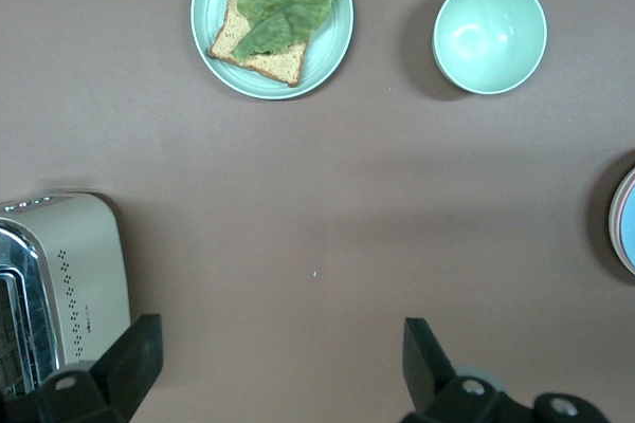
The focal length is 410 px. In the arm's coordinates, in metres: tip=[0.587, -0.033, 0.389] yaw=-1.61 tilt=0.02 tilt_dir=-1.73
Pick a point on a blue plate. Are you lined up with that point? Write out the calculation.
Blue plate: at (328, 48)
Where the gripper would land: (296, 206)
Gap right in the image ≈ 0.045 m
Gap up in the image ≈ 0.203 m
Image right, in the arm's axes = (cos(yaw), sin(yaw)) = (cos(-1.61), sin(-1.61)) = (-0.039, -0.999)
Image up, in the arm's axes = (-sin(yaw), cos(yaw)) = (0.999, -0.039)
Move = gap right × image right + gap up × image up = 0.045 × (-0.039, -0.999) + 0.203 × (0.999, -0.039) = (0.201, -0.053) m
New position = tip + move = (0.587, -0.033) + (0.201, -0.053) = (0.788, -0.086) m
Length of the move = √(0.201² + (-0.053)²) = 0.208 m
Lined up (within 0.02 m)? 0.208 ≥ 0.02, so no
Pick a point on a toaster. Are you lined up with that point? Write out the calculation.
Toaster: at (48, 305)
Where the gripper would land: (296, 206)
Gap right in the image ≈ -0.233 m
Gap up in the image ≈ -0.066 m
Image right, in the arm's axes = (cos(yaw), sin(yaw)) = (cos(-1.61), sin(-1.61)) = (-0.039, -0.999)
Image up, in the arm's axes = (-sin(yaw), cos(yaw)) = (0.999, -0.039)
Move = gap right × image right + gap up × image up = -0.233 × (-0.039, -0.999) + (-0.066) × (0.999, -0.039) = (-0.057, 0.235) m
New position = tip + move = (0.587, -0.033) + (-0.057, 0.235) = (0.530, 0.202) m
Length of the move = √((-0.057)² + 0.235²) = 0.242 m
Lined up (within 0.02 m)? 0.242 ≥ 0.02, so no
